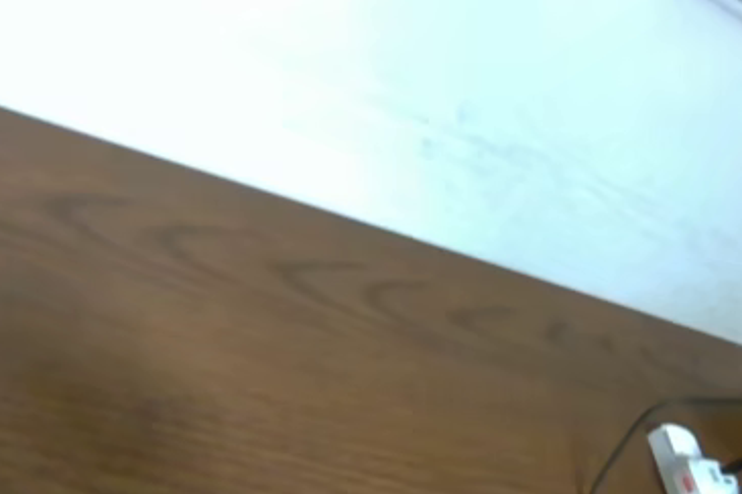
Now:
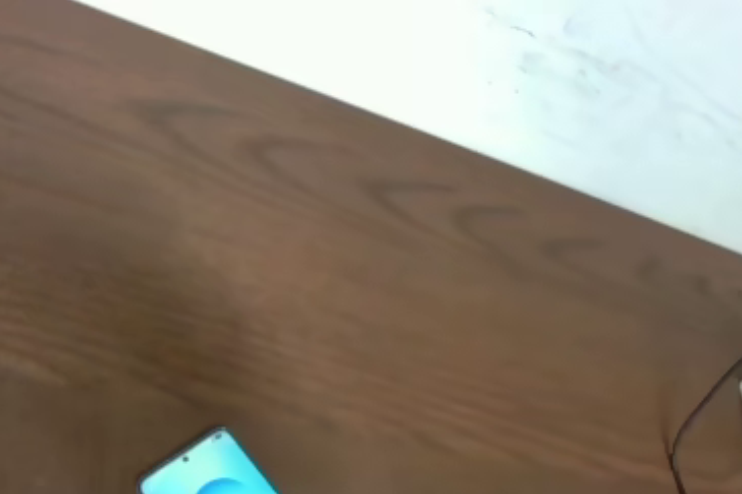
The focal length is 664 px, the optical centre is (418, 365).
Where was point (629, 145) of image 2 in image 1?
[527, 218]
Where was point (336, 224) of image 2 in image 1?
[247, 307]
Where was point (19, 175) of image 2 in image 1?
out of view
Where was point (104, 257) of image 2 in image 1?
[6, 353]
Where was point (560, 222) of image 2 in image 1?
[468, 292]
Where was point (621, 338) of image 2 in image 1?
[532, 400]
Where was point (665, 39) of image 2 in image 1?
[550, 124]
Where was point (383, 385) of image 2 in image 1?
[299, 464]
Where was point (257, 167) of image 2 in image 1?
[165, 255]
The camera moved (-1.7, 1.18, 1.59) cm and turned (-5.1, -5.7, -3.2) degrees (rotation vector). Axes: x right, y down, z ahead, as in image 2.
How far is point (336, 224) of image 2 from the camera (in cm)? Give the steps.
In image 1: (247, 307)
Lens distortion: small
Corrected for the turn = (247, 307) rotated by (5.1, 5.7, 3.2) degrees = (319, 241)
Shift in x = 319 - 336 = -17 px
Pixels from centre = 319 - 418 = -99 px
Depth = (focal length * move right - pixels from centre * move ahead) / shift = (664 * (-1.7) - (-99) * 1.59) / (-17) = (-1128.8 - (-157.41)) / (-17) = -971.39 / (-17) = 57.1 cm
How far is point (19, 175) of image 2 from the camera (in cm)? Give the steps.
In image 1: out of view, so can't triangulate
Depth by eye ~ 45.8 cm
